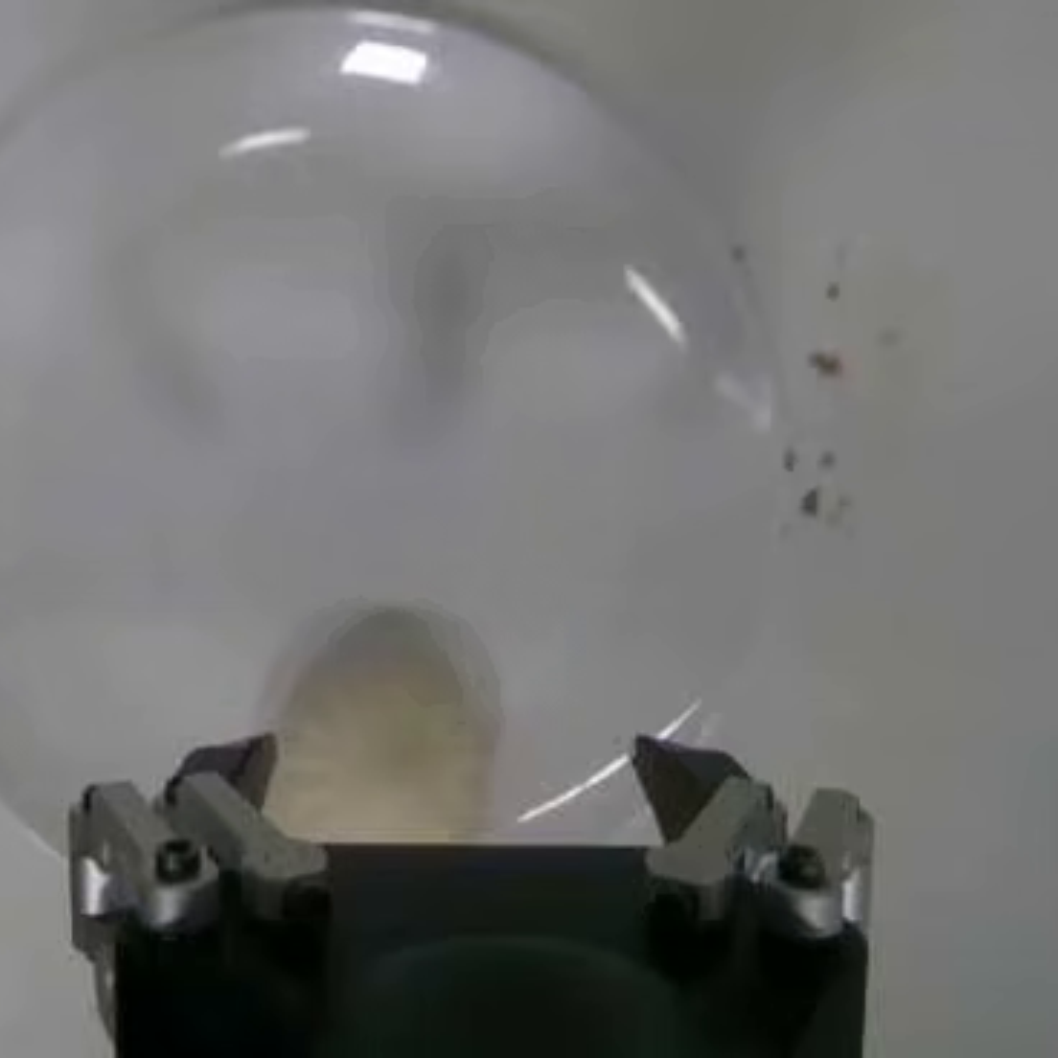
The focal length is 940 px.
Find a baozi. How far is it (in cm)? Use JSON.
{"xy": [386, 720], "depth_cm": 34.6}
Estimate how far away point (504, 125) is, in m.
0.333
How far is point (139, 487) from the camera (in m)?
0.328
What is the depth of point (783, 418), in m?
0.374
